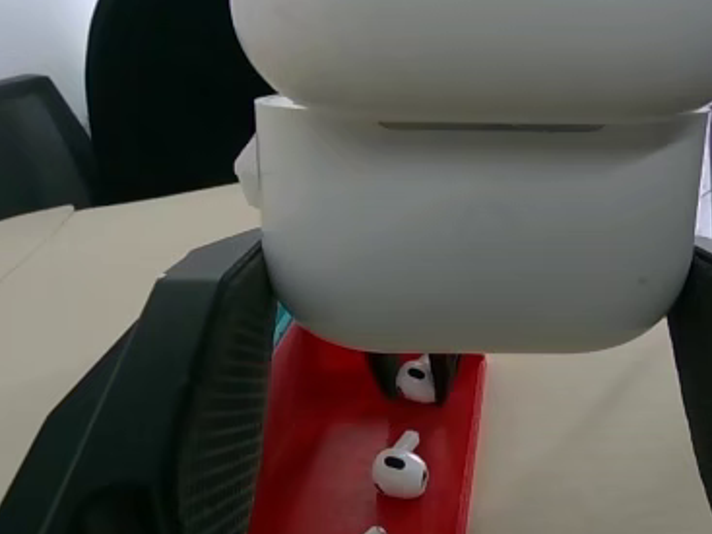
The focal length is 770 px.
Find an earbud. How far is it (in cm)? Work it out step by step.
Location: (400, 472)
Opposite edges: (373, 465), (425, 465)
Size in pixels = 425 - 373 = 52 px
Actual size ~ 1.9 cm
Distance from the camera = focal length * actual size / size in pixels = 770 * 1.9 / 52 = 28.1 cm
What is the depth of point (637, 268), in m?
0.08
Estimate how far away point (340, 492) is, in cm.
29.2
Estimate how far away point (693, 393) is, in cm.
9.1
